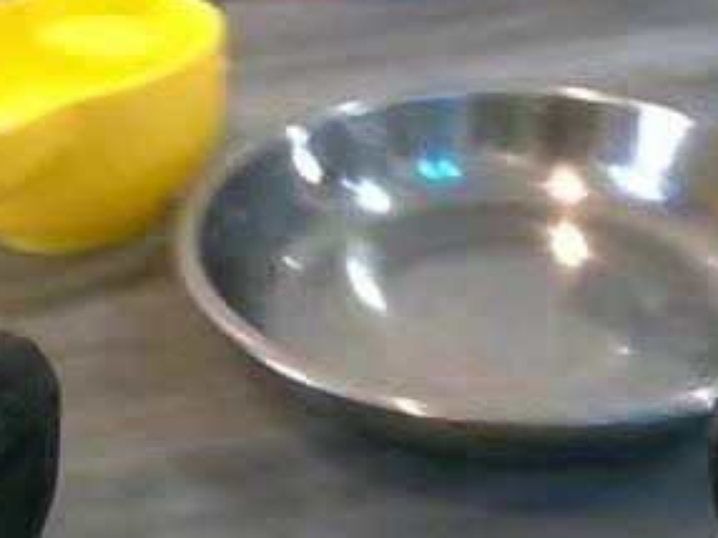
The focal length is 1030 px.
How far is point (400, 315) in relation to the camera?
10.68 inches

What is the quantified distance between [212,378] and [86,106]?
76 millimetres

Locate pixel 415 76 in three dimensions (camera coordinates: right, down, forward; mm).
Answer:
(22, -77, 418)

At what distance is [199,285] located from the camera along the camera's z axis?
24.0 centimetres

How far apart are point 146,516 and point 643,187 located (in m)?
0.17

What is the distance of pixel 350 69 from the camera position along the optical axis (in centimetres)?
42.8

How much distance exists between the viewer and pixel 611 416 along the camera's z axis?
0.635ft

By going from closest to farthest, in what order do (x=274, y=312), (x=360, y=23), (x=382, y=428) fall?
(x=382, y=428) < (x=274, y=312) < (x=360, y=23)

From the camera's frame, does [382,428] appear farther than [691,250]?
No

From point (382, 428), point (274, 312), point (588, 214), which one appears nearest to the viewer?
point (382, 428)

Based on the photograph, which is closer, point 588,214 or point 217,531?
point 217,531

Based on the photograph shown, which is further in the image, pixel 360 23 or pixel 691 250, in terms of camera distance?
pixel 360 23

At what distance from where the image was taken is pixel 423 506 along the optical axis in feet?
0.71

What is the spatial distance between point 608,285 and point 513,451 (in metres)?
0.08

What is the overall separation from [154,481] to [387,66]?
24.8 centimetres

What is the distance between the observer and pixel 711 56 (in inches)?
16.58

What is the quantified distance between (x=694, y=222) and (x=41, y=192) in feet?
0.58

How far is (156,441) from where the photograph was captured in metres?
0.24

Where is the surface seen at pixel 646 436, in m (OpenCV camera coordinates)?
(0.057, 0.033, 0.204)

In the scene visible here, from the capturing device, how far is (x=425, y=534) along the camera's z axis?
0.693ft

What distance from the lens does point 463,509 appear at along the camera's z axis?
21.6 cm

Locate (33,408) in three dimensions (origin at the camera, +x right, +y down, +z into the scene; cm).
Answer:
(-3.0, 1.3, 9.3)

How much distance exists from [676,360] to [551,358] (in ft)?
0.10
